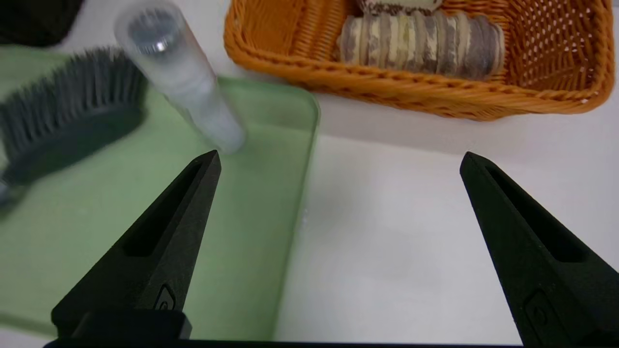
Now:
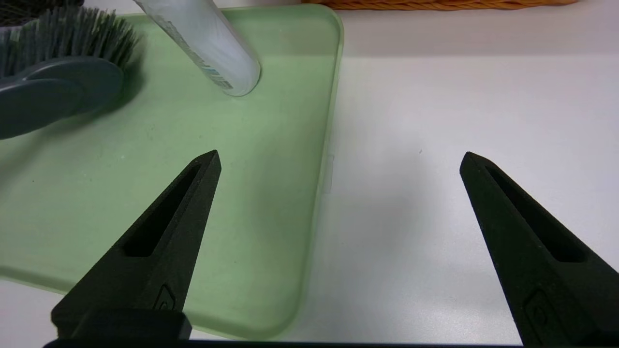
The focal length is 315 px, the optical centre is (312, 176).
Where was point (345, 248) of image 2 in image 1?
[307, 298]
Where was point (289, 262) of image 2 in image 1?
[259, 308]
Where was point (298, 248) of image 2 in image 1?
[267, 296]
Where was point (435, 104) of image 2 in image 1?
[387, 184]
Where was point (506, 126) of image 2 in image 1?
[436, 209]
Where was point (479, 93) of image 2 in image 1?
[419, 180]
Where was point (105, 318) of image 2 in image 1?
on the gripper
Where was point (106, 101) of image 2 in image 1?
[94, 142]
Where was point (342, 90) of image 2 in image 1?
[314, 162]
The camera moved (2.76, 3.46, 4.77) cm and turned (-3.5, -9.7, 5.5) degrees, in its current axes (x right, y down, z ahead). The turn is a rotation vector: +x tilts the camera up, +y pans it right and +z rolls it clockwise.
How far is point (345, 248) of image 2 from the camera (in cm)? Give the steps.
Match in image 1: (307, 298)
Lens distortion: small
Without the rotation = (307, 298) rotated by (3.5, 9.7, -5.5) degrees = (371, 275)
Disparity in y = 275 - 248 = 27 px
Pixels from centre = 275 - 176 = 99 px
Depth = (focal length * move down - pixels from centre * move ahead) / disparity = (315 * 3.46 - 99 * 4.77) / 27 = (1089.9 - 472.23) / 27 = 617.67 / 27 = 22.9 cm
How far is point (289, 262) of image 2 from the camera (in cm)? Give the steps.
Match in image 1: (259, 308)
Lens distortion: small
Without the rotation = (259, 308) rotated by (3.5, 9.7, -5.5) degrees = (325, 286)
Disparity in x = 325 - 289 = 36 px
Pixels from centre = 325 - 312 = 13 px
Depth = (focal length * move right - pixels from centre * move ahead) / disparity = (315 * 2.76 - 13 * 4.77) / 36 = (869.4 - 62.01) / 36 = 807.39 / 36 = 22.4 cm
